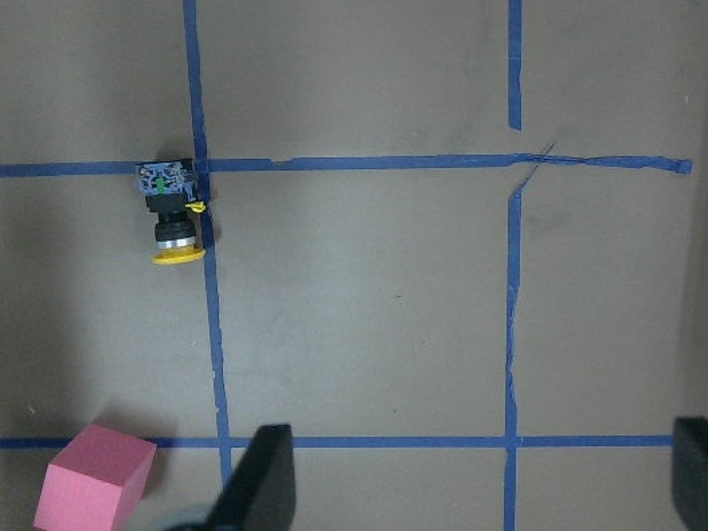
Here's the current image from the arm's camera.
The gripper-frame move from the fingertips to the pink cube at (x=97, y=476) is 10.5 inches left, 6.9 inches down and 11.4 inches forward.
